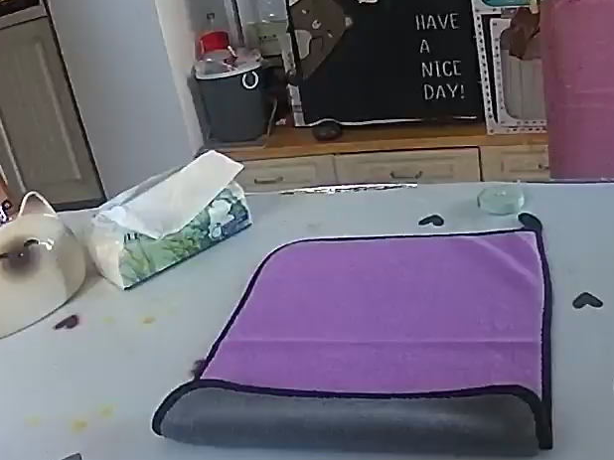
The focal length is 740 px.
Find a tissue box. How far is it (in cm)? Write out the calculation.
Pixel: (169, 220)
Opposite edges: (94, 257), (235, 184)
Apparent size = sqrt((235 - 94)**2 + (257 - 184)**2) = 159 px
Real size ~ 17.8 cm
Distance = focal length * real size / apparent size = 740 * 17.8 / 159 = 82.8 cm
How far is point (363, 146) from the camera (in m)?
2.39
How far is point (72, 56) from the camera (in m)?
2.41
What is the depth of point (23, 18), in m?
2.36
